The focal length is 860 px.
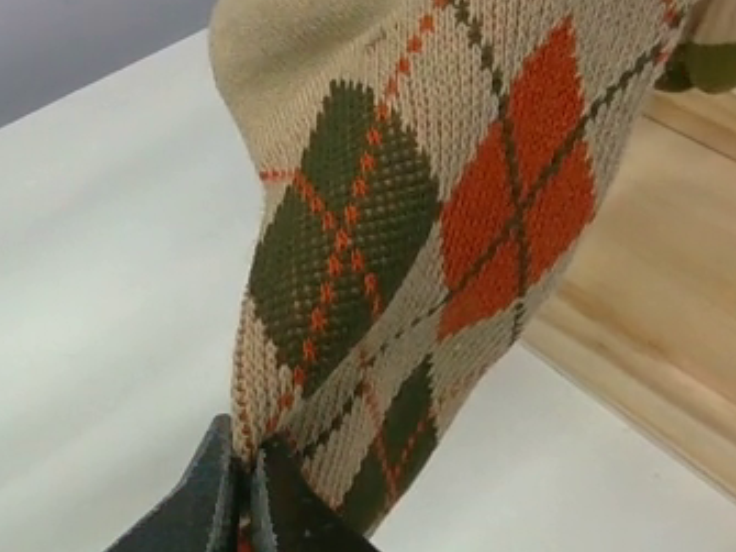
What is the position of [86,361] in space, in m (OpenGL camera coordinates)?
(-0.173, -0.053, -0.509)

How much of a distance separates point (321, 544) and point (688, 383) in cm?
37.5

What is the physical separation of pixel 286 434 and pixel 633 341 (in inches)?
13.79

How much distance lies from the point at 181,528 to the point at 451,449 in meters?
0.38

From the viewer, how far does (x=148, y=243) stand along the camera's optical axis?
582 millimetres

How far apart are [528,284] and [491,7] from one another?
0.05 metres

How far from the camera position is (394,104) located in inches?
5.02

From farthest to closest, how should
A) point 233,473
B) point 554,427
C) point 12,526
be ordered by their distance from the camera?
point 554,427, point 12,526, point 233,473

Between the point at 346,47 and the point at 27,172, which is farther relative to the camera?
the point at 27,172

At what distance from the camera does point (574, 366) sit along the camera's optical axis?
0.48 meters

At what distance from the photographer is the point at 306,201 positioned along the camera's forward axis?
126 millimetres

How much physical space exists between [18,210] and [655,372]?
443mm

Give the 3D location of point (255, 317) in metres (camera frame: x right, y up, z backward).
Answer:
(-0.016, -0.006, -0.124)

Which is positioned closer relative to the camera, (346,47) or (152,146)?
(346,47)

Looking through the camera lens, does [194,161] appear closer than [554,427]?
No

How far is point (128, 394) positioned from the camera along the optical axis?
491mm

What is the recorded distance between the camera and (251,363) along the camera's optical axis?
0.12m

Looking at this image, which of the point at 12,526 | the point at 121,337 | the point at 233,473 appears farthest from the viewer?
the point at 121,337

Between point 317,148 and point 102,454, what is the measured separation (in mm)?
381

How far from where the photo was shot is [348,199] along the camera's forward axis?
4.93 inches

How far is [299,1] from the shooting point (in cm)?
13.7

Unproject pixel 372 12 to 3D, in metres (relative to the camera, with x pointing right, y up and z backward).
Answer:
(0.000, 0.040, -0.134)

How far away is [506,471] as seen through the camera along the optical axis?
0.45m
